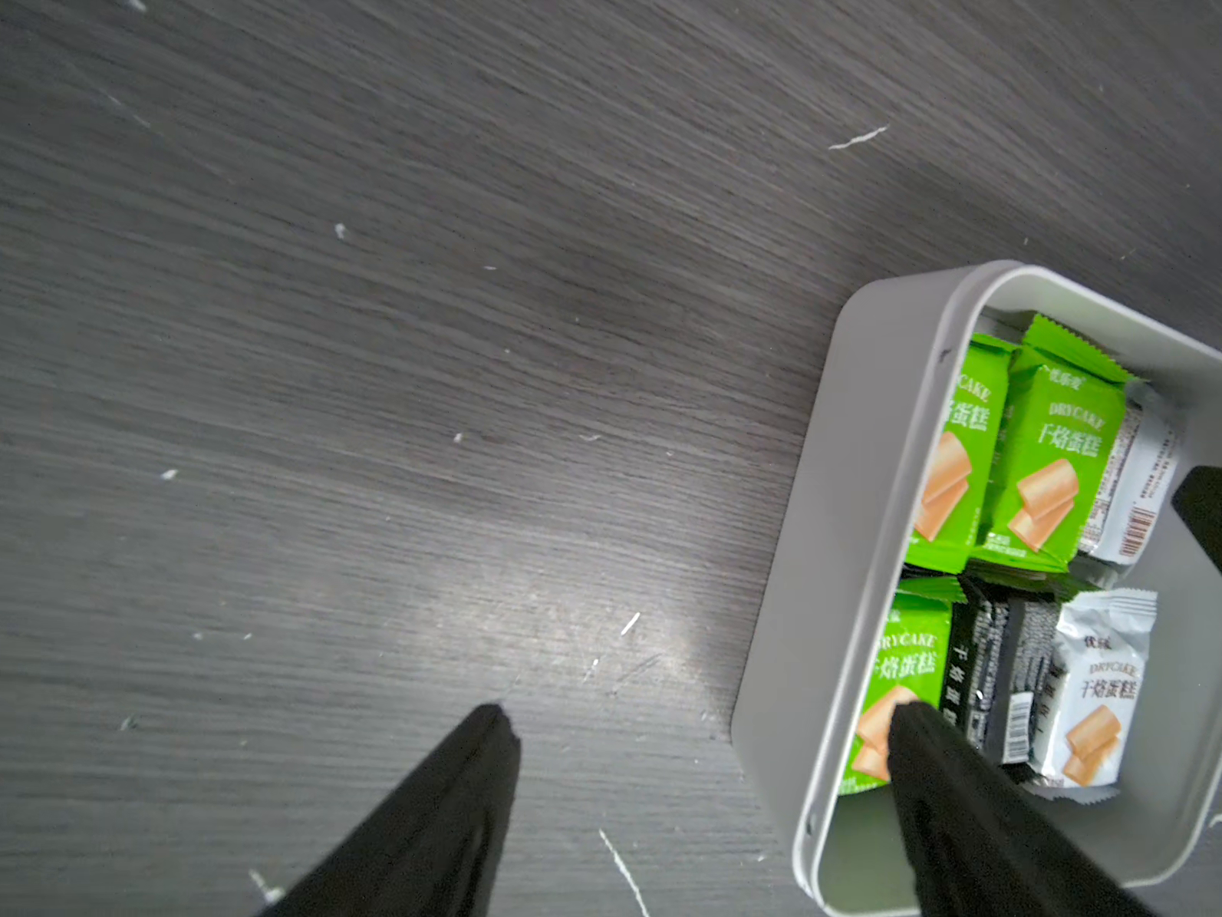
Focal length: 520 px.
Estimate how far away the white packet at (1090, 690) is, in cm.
20.0
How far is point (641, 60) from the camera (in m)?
0.150
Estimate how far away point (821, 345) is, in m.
0.183
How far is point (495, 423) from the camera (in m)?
0.154
